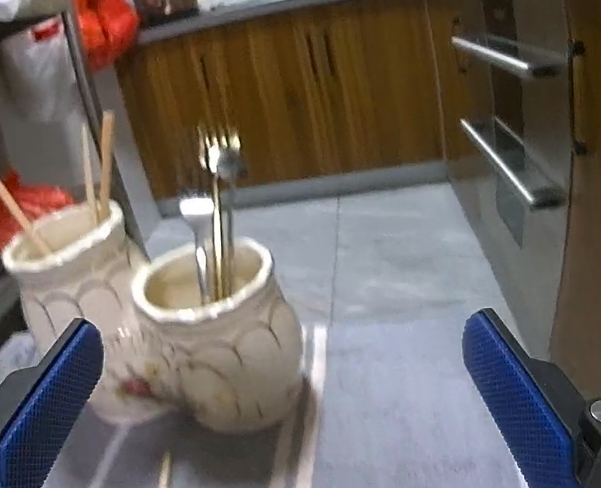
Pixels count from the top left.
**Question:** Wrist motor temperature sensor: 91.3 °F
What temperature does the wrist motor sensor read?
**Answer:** 91.3 °F

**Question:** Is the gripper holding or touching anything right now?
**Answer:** No, nothing

**Question:** How far from the camera would you say the holder located at column 211, row 341 is? I need it in cm. Tell me briefly.
**Answer:** Close to 22.1 centimetres.

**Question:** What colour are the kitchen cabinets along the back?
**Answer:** The cabinets at the back are brown.

**Question:** how far between the holder located at column 211, row 341 and the spot at pixel column 408, row 188
I need it in cm. Answer in a sentence.
**Answer:** It's about 159.5 centimetres.

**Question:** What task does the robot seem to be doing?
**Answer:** It seems to be handling or sorting utensils at the pots, though the exact task isn't clear.

